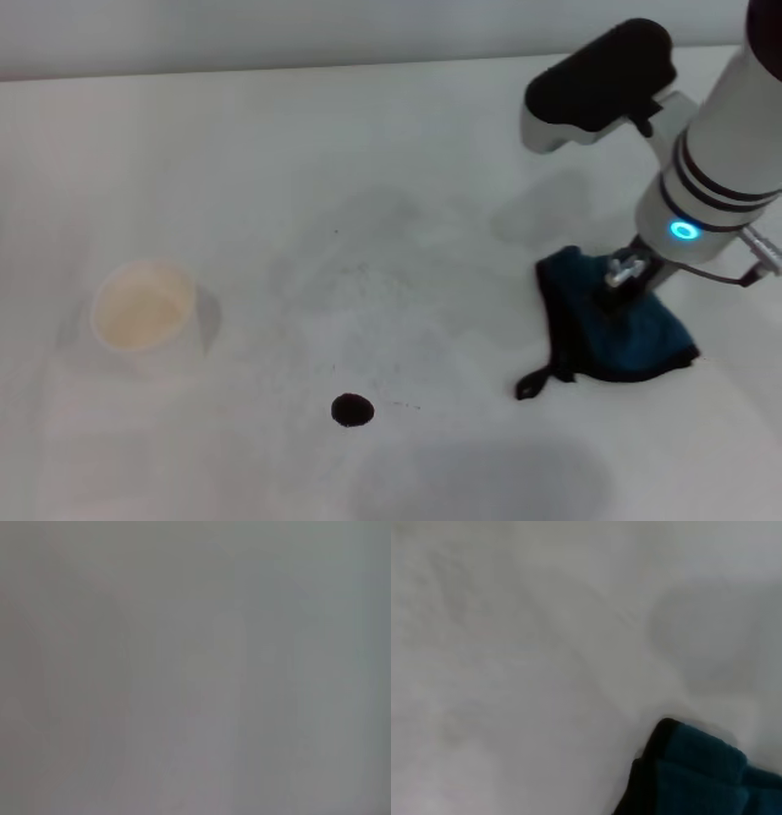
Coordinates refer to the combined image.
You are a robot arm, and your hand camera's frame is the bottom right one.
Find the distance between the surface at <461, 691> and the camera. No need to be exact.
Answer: The camera is 8 in from the surface at <461, 691>.
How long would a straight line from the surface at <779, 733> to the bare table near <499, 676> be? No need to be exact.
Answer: That's roughly 5 in.
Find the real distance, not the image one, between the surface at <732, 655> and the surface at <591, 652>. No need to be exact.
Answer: Straight line: 3 in.
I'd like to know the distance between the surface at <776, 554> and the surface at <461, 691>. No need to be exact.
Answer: Around 6 in, point to point.
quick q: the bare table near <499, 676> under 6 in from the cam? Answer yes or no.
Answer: No.
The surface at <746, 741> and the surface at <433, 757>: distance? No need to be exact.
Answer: Straight line: 6 in.
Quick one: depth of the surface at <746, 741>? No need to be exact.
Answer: The camera is 8 in from the surface at <746, 741>.
